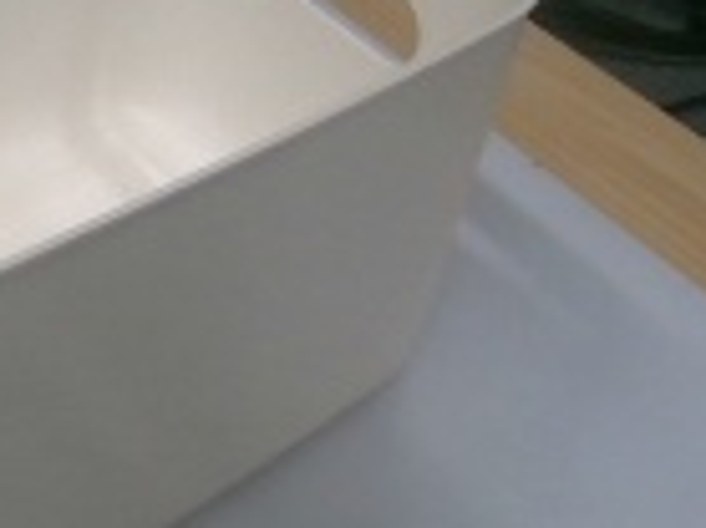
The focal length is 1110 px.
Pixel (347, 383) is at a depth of 31.8 cm.
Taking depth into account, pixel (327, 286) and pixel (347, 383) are 6.2 cm apart.
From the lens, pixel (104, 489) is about 25.3 cm away.
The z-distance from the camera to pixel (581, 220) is 42.0 cm.
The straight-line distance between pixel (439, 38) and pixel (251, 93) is 9.2 cm.
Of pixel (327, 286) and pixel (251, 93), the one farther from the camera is pixel (251, 93).
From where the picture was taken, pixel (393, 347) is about 32.7 cm away.
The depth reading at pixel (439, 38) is 30.5 cm.
